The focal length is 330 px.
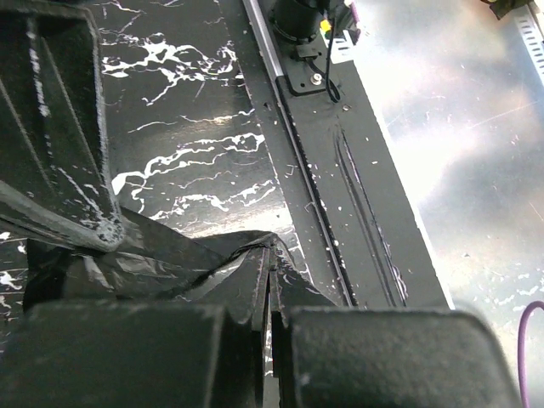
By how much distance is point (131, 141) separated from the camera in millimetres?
363

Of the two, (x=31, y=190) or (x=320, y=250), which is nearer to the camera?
(x=31, y=190)

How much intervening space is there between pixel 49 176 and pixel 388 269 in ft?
1.27

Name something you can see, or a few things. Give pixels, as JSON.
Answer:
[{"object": "trash bag", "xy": [110, 263]}]

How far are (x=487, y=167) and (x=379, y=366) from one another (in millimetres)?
550

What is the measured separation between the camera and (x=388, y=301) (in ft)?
1.32

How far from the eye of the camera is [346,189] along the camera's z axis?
418mm

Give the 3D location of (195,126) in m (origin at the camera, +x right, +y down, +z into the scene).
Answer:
(-0.090, -0.094, 0.386)

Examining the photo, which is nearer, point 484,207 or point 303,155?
point 303,155

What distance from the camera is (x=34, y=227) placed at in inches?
4.10

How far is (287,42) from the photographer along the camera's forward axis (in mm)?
434

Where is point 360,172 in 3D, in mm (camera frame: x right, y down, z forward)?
(112, -45, 426)

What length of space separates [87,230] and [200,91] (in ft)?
1.07

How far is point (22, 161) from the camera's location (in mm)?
86

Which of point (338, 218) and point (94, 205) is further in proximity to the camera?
point (338, 218)

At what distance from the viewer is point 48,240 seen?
0.374 feet

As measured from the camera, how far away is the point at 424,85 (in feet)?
1.60

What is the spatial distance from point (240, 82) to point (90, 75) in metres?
0.33
